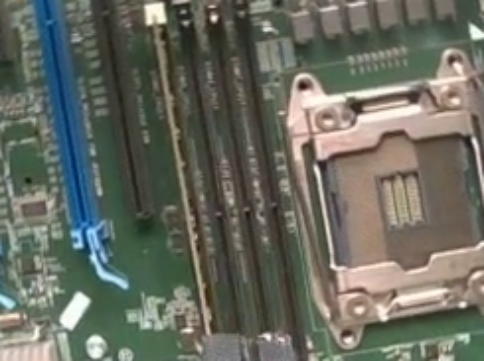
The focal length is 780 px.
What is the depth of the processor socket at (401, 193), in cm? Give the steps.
Actual size ≈ 8.4 cm
Edges: (383, 88), (422, 313)
Size in pixels = √((422 - 383)² + (313 - 88)²) = 228 px
Distance = focal length · actual size / size in pixels = 780 · 8.4 / 228 = 28.7 cm
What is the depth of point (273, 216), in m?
0.285
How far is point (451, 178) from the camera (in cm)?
28.6
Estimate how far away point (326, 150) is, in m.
0.282
